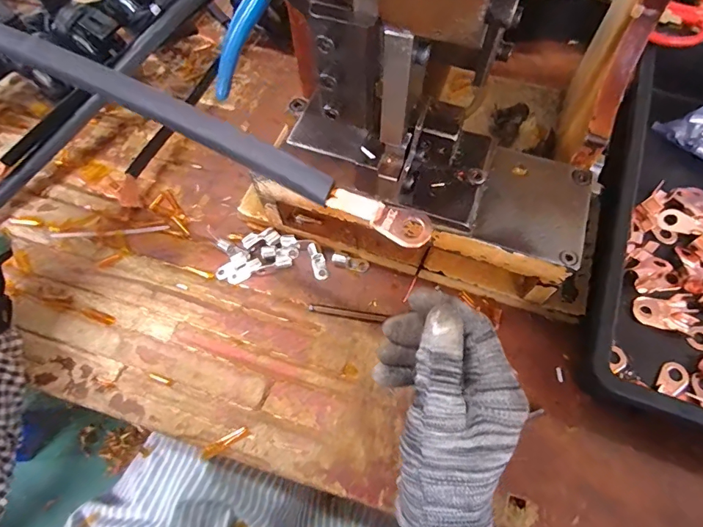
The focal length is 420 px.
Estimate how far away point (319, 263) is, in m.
0.37
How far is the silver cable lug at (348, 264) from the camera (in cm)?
36.7
